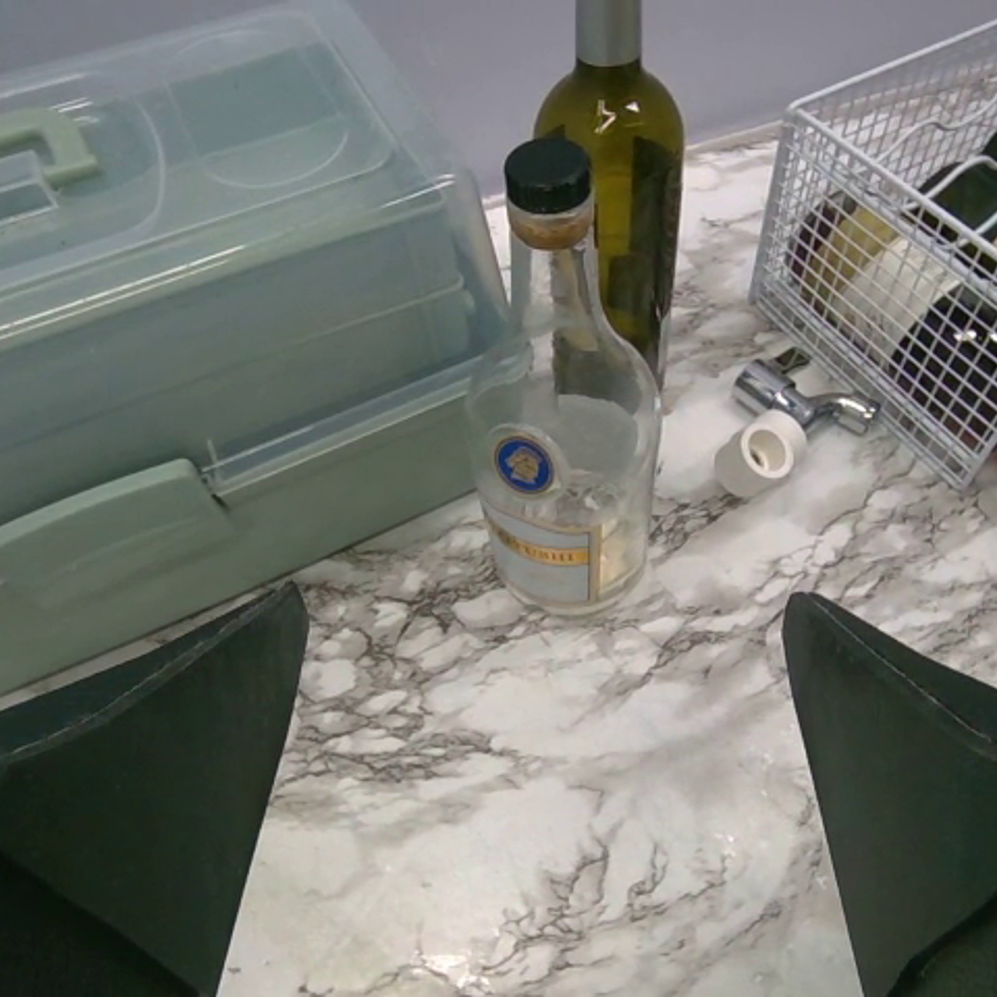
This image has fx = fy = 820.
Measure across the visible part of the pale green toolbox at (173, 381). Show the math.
Actual span ≈ 27.2 cm
Edges: (90, 56), (228, 595)
Span in the image = √((228 - 90)² + (595 - 56)²) = 556 px
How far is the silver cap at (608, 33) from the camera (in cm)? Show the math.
Actual span ≈ 2.7 cm
Edges: (578, 33), (640, 33)
Span in the image = 640 - 578 = 62 px
Depth = focal length × actual span / span in the image = 820 × 2.7 / 62 = 35.7 cm
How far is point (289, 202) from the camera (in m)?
0.32
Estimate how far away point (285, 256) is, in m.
0.32
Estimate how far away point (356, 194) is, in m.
0.33
